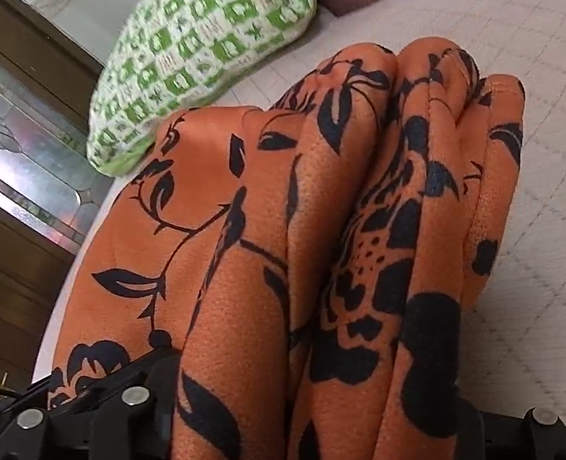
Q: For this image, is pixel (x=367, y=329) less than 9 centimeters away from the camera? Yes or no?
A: Yes
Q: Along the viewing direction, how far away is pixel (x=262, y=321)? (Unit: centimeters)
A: About 7.1 centimeters.
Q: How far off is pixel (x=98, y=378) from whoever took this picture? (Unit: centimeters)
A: Maybe 14.9 centimeters.
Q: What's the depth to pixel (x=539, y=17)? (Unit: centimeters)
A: That's 21.6 centimeters.
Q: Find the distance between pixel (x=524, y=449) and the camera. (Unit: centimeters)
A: Estimated at 6.2 centimeters.
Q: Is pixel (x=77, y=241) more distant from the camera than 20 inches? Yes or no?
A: Yes
